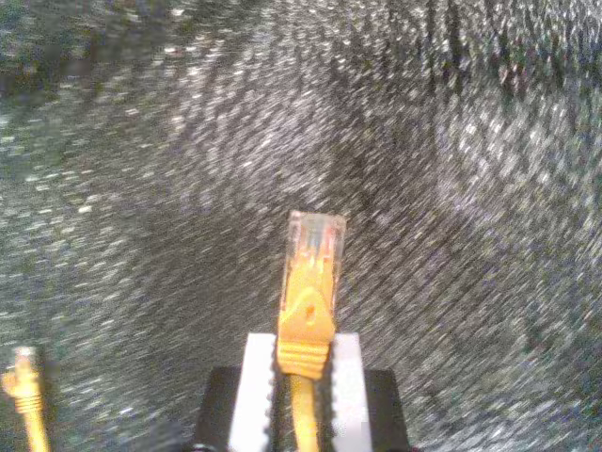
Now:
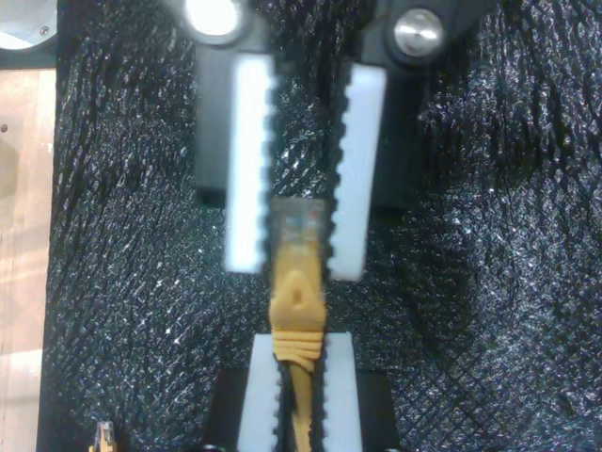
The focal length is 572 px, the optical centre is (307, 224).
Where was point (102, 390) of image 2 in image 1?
out of view
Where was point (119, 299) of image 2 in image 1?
out of view
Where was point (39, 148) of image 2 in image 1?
out of view
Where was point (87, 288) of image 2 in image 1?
out of view
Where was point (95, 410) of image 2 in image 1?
out of view
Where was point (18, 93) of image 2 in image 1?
out of view
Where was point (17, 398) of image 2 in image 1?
out of view
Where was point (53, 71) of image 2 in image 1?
out of view
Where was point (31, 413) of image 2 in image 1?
out of view
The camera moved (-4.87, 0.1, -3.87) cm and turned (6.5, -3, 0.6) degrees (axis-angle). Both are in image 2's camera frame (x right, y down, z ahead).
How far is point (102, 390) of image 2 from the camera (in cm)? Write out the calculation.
In image 1: out of view, so can't triangulate
Depth by eye ≈ 38.8 cm
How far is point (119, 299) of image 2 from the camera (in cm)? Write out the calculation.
In image 1: out of view, so can't triangulate
Depth by eye ≈ 39.1 cm
